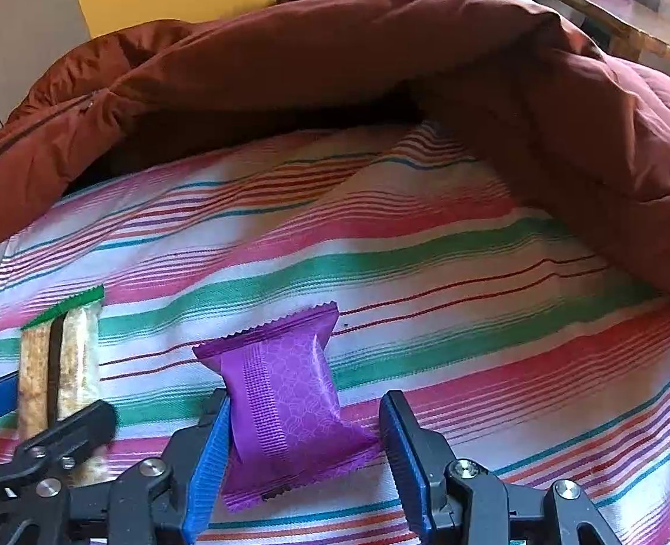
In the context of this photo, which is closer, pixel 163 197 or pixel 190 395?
pixel 190 395

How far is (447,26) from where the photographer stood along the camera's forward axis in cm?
11.5

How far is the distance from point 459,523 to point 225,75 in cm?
19.8

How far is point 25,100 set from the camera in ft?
0.74

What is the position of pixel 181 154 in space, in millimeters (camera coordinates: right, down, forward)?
(-99, -79, 215)

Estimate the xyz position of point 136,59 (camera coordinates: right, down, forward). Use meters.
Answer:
(-0.177, -0.203, 0.258)

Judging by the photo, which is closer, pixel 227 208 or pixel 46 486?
pixel 46 486

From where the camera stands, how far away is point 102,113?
0.573 feet

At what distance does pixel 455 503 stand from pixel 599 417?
92mm

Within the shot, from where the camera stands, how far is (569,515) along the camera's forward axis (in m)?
0.05

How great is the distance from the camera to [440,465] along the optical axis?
0.08 meters

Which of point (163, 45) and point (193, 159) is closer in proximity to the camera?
point (193, 159)

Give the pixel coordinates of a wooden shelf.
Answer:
(620, 6)

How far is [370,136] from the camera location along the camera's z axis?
0.20 metres

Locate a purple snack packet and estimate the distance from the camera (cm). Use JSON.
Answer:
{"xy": [291, 408], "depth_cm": 10.1}

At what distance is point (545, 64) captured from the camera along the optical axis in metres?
0.10

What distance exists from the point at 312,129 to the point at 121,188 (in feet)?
0.43

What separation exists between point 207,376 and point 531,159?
0.17 meters

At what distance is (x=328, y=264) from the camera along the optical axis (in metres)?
0.15

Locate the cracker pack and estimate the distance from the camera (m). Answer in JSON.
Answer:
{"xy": [63, 356], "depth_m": 0.130}
